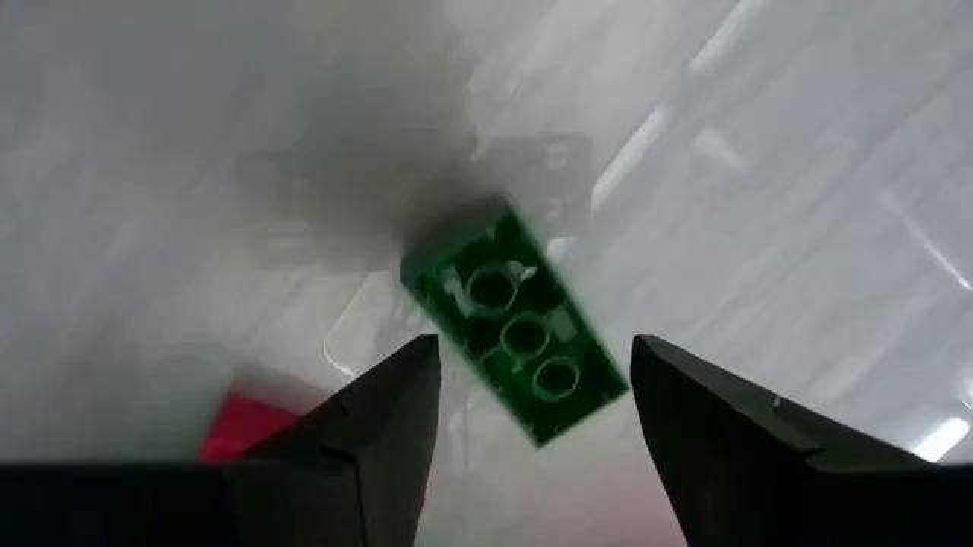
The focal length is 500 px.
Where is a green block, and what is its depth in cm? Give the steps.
Position in the image: (481, 280)
Endpoints: (466, 360), (564, 287)
Span in the image = sqrt((564 - 466)**2 + (360 - 287)**2) = 122 px
Physical span ~ 2.9 cm
Distance from the camera = focal length * physical span / span in the image = 500 * 2.9 / 122 = 11.9 cm
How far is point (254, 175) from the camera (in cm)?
12.1
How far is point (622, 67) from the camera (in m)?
0.13
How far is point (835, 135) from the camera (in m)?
0.14
